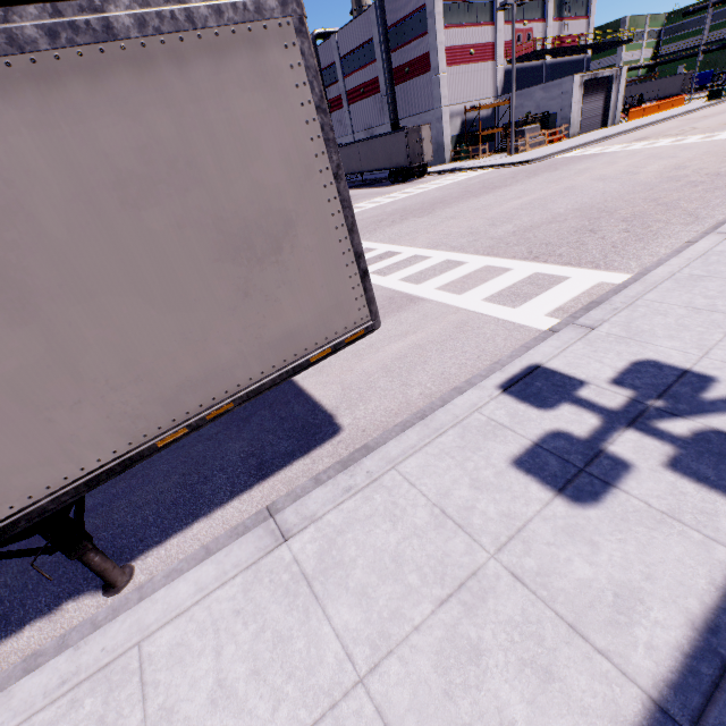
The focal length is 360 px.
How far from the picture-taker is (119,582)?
3.50m

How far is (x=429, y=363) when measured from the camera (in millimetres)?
5887

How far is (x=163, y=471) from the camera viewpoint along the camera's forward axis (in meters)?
4.87

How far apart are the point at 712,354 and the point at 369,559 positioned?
4676 millimetres

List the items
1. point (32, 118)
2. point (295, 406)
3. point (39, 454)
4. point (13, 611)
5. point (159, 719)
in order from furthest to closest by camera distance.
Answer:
point (295, 406), point (13, 611), point (39, 454), point (159, 719), point (32, 118)

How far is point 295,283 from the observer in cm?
331

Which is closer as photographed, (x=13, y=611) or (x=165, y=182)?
(x=165, y=182)

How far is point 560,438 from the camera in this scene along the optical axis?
3.70 m

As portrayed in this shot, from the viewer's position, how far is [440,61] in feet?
108

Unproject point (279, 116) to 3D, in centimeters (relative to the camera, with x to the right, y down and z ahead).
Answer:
(-64, -190, 280)

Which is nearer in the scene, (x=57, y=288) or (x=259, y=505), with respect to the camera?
(x=57, y=288)

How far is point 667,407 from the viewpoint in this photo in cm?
377

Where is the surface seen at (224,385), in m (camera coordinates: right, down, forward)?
(-1.25, 0.20, 3.26)

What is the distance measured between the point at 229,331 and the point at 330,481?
71.7 inches

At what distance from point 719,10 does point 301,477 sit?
390ft

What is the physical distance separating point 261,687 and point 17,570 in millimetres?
3448

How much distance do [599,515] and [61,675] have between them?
4.28 metres

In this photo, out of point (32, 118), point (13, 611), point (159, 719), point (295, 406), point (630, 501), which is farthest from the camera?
point (295, 406)

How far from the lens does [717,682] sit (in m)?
2.01

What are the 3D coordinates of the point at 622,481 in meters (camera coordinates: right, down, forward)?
(2.25, 1.03, 3.16)

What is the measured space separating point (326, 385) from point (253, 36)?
4307 mm

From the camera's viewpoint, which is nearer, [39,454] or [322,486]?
[39,454]

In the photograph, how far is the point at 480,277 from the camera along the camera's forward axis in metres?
8.74
